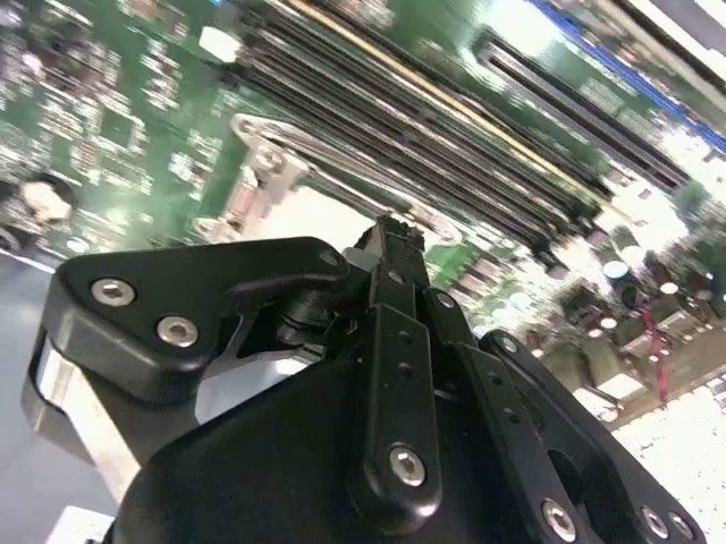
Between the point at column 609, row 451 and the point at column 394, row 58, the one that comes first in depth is the point at column 609, row 451.
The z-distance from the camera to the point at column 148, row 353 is 2.5 inches.
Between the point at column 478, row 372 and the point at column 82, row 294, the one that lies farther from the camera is the point at column 478, row 372.
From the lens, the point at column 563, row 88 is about 5.7 inches away.
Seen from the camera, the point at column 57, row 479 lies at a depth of 6.7 inches.
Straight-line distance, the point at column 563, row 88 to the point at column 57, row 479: 9.1 inches.
